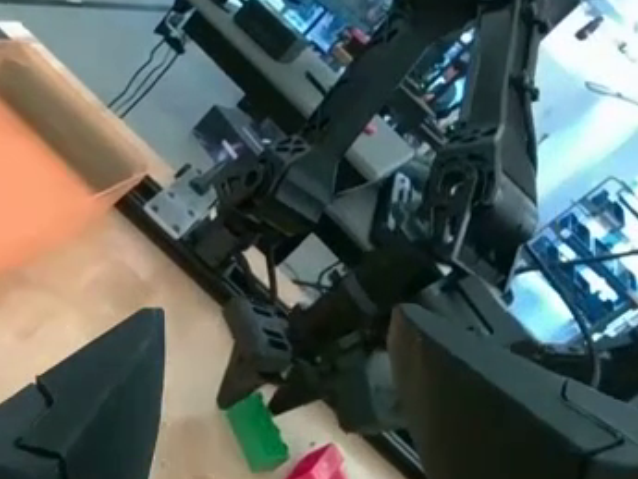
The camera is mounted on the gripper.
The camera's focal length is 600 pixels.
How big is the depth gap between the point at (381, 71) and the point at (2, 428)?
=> approximately 508 millimetres
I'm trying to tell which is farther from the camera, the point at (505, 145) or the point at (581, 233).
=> the point at (581, 233)
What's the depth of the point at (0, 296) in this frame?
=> approximately 400 millimetres
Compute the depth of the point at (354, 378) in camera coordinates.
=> approximately 440 millimetres
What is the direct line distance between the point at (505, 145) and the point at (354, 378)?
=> approximately 192 millimetres
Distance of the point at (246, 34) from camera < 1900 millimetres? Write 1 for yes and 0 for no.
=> 1
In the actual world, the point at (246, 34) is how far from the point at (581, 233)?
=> approximately 4648 millimetres
